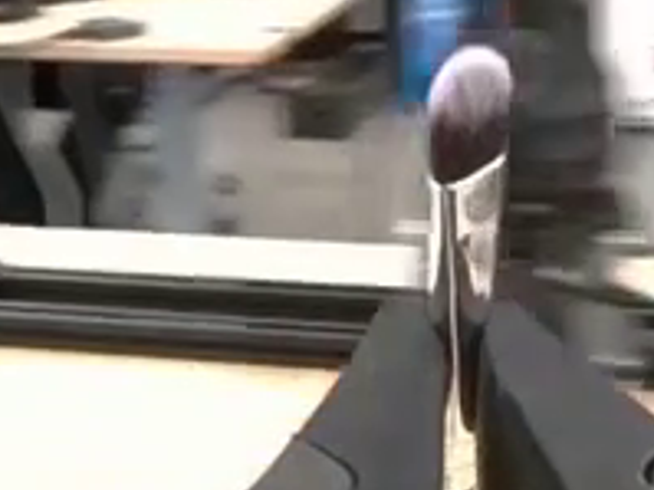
Operator: What's the depth to the surface at (583,304)?
Robot: The distance from the camera to the surface at (583,304) is 58.2 centimetres.
Operator: How far is the surface at (520,274) from me, looking through this camera?
Robot: Along the camera's viewing axis, the surface at (520,274) is 55.5 centimetres out.
Operator: Can you tell me which is farther away, the surface at (50,337) or the surface at (54,103)?
Robot: Comparing how far the surface at (50,337) and the surface at (54,103) are from the camera, the farther is the surface at (54,103).
Operator: Which is nearest the camera out of the surface at (165,1) and the surface at (27,310)?
Robot: The nearer to the camera, of the surface at (165,1) and the surface at (27,310), is the surface at (27,310).
Operator: Find the real distance, not the image one, between the surface at (113,159) and the surface at (50,337).
Robot: The surface at (113,159) and the surface at (50,337) sit about 174.9 centimetres from each other.
Operator: Work out how far the surface at (113,159) is from the camera's viewpoint.
Robot: Along the camera's viewing axis, the surface at (113,159) is 233.8 centimetres out.
Operator: Give the 3D distance separating the surface at (27,310) and the surface at (165,1).
Robot: Taking depth into account, the surface at (27,310) and the surface at (165,1) are 159.3 centimetres apart.
